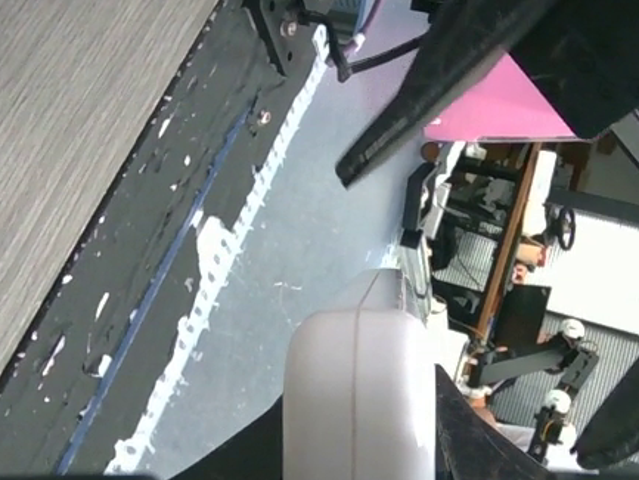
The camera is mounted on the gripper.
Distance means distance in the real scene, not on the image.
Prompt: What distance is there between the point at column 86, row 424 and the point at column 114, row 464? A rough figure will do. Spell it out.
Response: twenty-six centimetres

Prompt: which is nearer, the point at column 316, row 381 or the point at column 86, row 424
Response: the point at column 316, row 381

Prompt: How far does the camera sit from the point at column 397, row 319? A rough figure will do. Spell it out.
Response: seven centimetres

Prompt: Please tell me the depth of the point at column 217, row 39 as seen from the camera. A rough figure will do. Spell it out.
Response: thirty-five centimetres

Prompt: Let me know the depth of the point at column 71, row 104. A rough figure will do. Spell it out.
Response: twenty-seven centimetres

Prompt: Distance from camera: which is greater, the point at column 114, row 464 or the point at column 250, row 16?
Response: the point at column 250, row 16

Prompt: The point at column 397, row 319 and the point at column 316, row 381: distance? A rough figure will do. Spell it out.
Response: one centimetre

